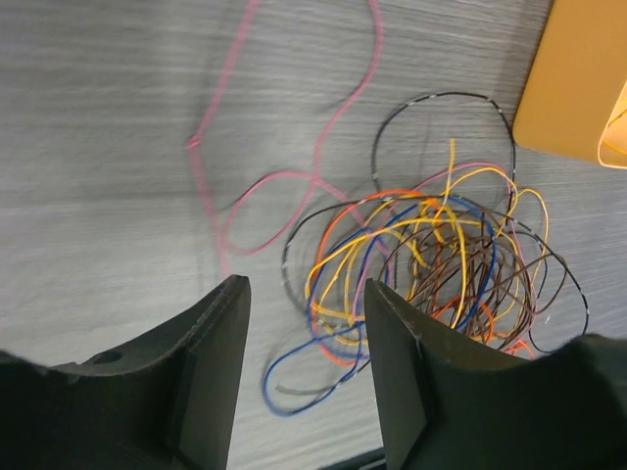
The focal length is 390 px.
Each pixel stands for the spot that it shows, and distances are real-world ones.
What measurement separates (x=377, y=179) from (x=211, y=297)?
0.458 ft

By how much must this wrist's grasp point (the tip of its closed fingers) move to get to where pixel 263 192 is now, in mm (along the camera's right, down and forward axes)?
(-23, -41, 48)

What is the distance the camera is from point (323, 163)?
206 millimetres

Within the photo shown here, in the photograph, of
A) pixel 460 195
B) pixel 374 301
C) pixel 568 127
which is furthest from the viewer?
pixel 460 195

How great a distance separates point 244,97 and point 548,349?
1.275 ft

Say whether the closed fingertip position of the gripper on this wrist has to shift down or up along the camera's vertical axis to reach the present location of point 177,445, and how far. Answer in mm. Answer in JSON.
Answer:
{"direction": "down", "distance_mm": 20}

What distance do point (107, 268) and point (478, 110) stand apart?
0.23 m

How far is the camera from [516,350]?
36.1 cm

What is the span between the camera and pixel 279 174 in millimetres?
198

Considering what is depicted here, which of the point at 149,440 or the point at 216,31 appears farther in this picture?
the point at 216,31

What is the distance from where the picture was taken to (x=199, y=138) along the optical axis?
175 mm

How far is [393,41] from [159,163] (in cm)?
13.2

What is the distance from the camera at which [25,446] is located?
0.04 meters

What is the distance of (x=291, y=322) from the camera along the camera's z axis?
0.24 metres

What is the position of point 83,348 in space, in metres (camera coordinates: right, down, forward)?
(-0.114, 0.055, 0.188)

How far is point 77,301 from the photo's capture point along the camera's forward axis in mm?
179

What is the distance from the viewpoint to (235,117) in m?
0.18

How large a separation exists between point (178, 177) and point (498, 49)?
0.646 ft

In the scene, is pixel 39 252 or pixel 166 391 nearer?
pixel 166 391

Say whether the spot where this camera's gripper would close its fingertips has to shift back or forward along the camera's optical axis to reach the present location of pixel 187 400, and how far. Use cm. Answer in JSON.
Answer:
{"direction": "back", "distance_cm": 7.7}

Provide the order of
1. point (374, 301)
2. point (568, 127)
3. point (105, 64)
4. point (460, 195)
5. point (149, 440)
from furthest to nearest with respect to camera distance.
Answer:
1. point (460, 195)
2. point (568, 127)
3. point (105, 64)
4. point (374, 301)
5. point (149, 440)

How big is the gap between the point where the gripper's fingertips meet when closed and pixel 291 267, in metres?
0.07

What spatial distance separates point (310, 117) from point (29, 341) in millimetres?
170

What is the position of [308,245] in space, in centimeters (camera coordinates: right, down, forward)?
(-0.4, 0.5, 22.1)

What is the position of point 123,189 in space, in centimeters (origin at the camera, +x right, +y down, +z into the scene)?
(-8.5, -2.1, 17.0)

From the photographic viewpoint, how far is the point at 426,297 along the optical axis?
0.28 metres

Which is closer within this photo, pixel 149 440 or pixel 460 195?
pixel 149 440
